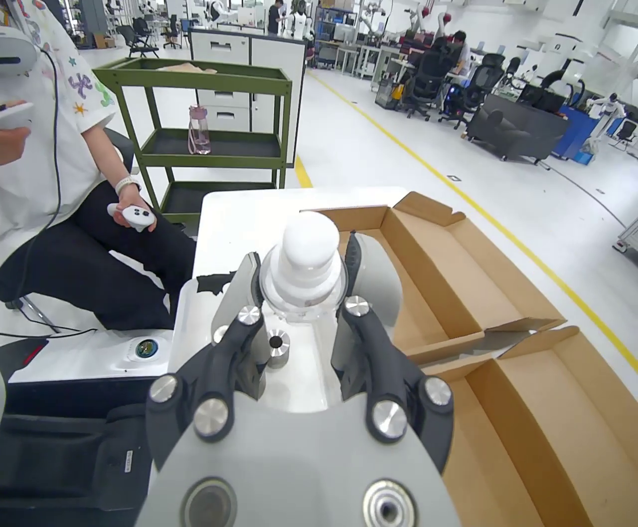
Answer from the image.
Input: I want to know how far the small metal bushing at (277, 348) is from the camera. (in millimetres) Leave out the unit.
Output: 313
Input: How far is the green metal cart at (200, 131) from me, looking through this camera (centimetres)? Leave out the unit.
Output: 111.9
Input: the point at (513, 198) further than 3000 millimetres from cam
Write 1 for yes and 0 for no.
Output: 0
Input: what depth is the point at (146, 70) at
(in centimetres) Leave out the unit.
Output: 78.2
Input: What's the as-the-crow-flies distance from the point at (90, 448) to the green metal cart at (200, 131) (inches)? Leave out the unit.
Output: 47.3
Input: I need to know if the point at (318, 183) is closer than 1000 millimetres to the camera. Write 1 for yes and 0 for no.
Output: 0
